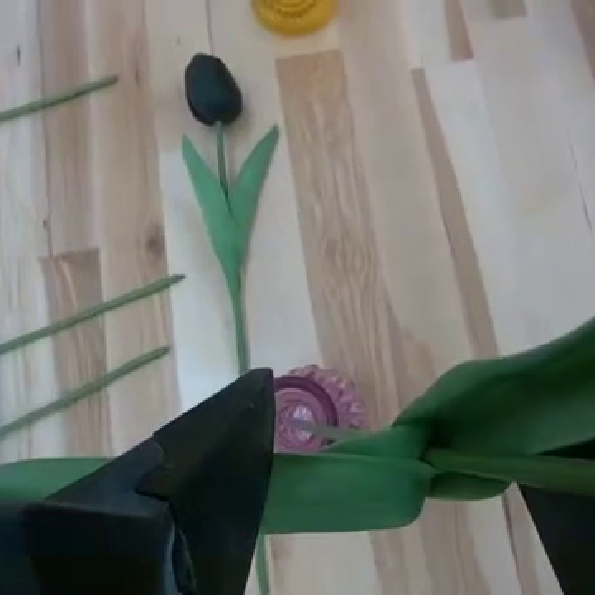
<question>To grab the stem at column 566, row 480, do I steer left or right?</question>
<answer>right</answer>
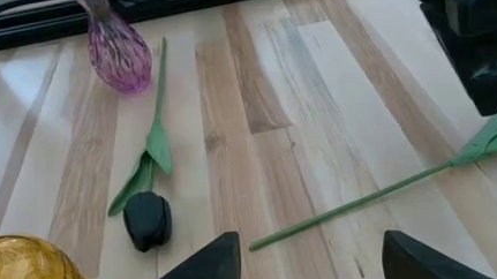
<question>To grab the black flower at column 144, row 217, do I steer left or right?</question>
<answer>left</answer>
